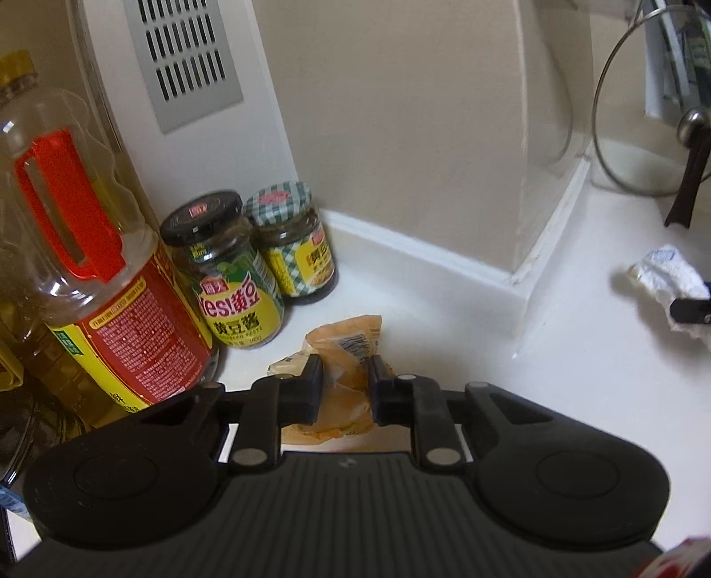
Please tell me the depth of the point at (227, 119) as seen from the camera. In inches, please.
9.8 in

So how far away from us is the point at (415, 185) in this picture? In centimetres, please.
22.0 cm

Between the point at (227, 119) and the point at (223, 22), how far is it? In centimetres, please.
9.3 cm

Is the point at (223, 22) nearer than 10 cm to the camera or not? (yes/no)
No

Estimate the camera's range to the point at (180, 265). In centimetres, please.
21.4 cm

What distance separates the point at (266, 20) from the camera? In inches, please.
8.3 in

